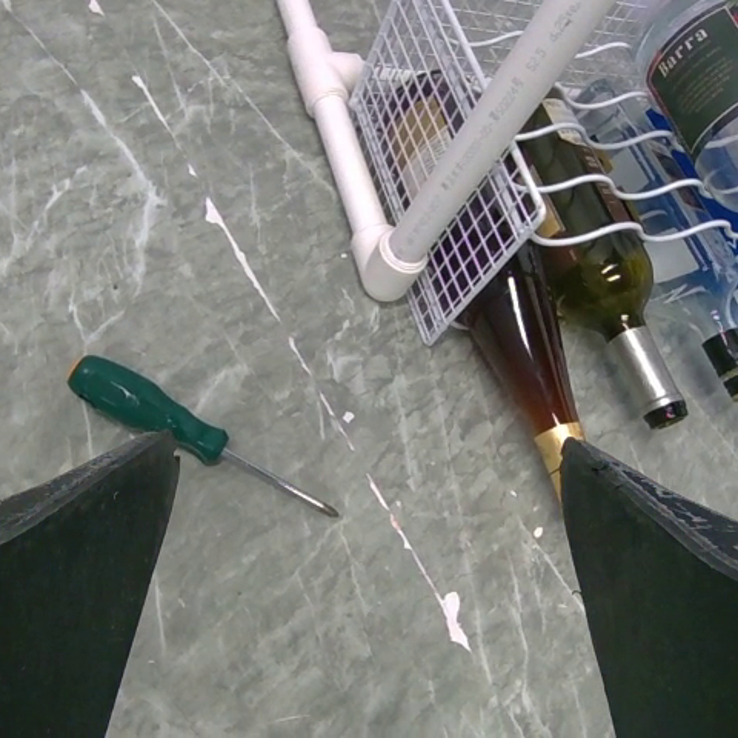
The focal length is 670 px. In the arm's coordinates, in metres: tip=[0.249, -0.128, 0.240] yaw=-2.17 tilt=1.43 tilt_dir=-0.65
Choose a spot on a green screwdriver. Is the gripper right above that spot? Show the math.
Green screwdriver: pixel (111, 388)
Where the gripper would land: (219, 622)
Error right in the image ≈ -0.074 m
Error up in the image ≈ 0.105 m
Image right, in the arm's axes = (cos(yaw), sin(yaw)) = (cos(-2.17), sin(-2.17)) = (-0.564, -0.826)
Image up, in the arm's axes = (-sin(yaw), cos(yaw)) = (0.826, -0.564)
Move = error right × image right + error up × image up = -0.074 × (-0.564, -0.826) + 0.105 × (0.826, -0.564) = (0.128, 0.002) m
New position = tip + move = (0.249, -0.128) + (0.128, 0.002) = (0.377, -0.126) m
Distance to move = √(0.128² + 0.002²) = 0.128 m
Lined up (within 0.02 m)? 0.128 ≥ 0.02, so no
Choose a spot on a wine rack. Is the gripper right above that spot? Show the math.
Wine rack: pixel (446, 39)
Where the gripper would land: (219, 622)
Error right in the image ≈ 0.067 m
Error up in the image ≈ 0.308 m
Image right, in the arm's axes = (cos(yaw), sin(yaw)) = (cos(-2.17), sin(-2.17)) = (-0.564, -0.826)
Image up, in the arm's axes = (-sin(yaw), cos(yaw)) = (0.826, -0.564)
Move = error right × image right + error up × image up = 0.067 × (-0.564, -0.826) + 0.308 × (0.826, -0.564) = (0.217, -0.229) m
New position = tip + move = (0.249, -0.128) + (0.217, -0.229) = (0.466, -0.357) m
Distance to move = √(0.217² + (-0.229)²) = 0.315 m
Lined up (within 0.02 m)? 0.315 ≥ 0.02, so no
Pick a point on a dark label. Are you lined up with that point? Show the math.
Dark label: pixel (723, 68)
Where the gripper would land: (219, 622)
Error right in the image ≈ 0.250 m
Error up in the image ≈ 0.333 m
Image right, in the arm's axes = (cos(yaw), sin(yaw)) = (cos(-2.17), sin(-2.17)) = (-0.564, -0.826)
Image up, in the arm's axes = (-sin(yaw), cos(yaw)) = (0.826, -0.564)
Move = error right × image right + error up × image up = 0.250 × (-0.564, -0.826) + 0.333 × (0.826, -0.564) = (0.134, -0.394) m
New position = tip + move = (0.249, -0.128) + (0.134, -0.394) = (0.383, -0.522) m
Distance to move = √(0.134² + (-0.394)²) = 0.416 m
Lined up (within 0.02 m)? 0.416 ≥ 0.02, so no
